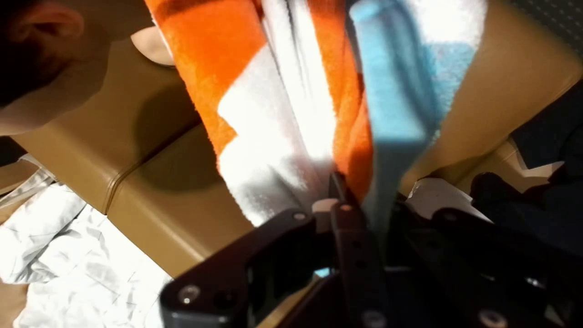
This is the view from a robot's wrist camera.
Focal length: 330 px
<question>The point at x=54, y=61 — depth in meters?</question>
<answer>0.220 m.</answer>
<question>Is it the case that the point at x=36, y=20 is closer to the camera than the point at x=447, y=188?</question>
<answer>Yes.</answer>
<question>How much distance separates the camera from the point at x=436, y=156 in meters?</question>
<answer>0.802 m.</answer>
<question>If I'm looking through this camera, how far away is the point at x=112, y=308 in meters?</question>
<answer>1.050 m.</answer>
<question>Q: distance between the point at x=447, y=188 and the point at x=36, y=20 in meters?</question>
<answer>0.782 m.</answer>
